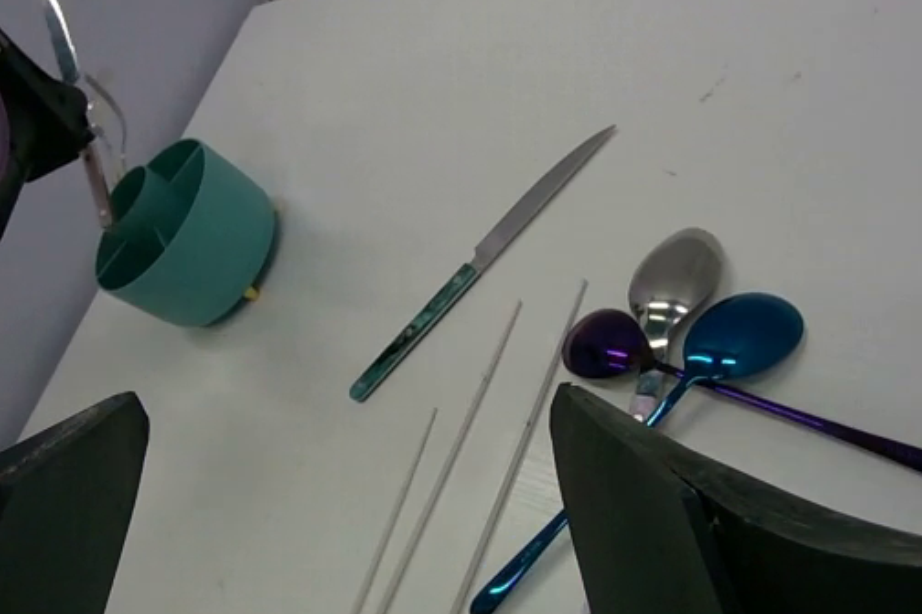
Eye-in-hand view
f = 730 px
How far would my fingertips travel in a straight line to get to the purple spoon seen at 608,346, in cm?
It measures 23 cm.
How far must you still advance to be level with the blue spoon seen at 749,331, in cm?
Still 11 cm.
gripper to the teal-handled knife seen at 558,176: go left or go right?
The teal-handled knife seen at 558,176? right.
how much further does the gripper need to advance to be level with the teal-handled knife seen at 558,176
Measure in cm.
Something like 26 cm.
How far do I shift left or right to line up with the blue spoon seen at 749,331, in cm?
My estimate is 17 cm right.
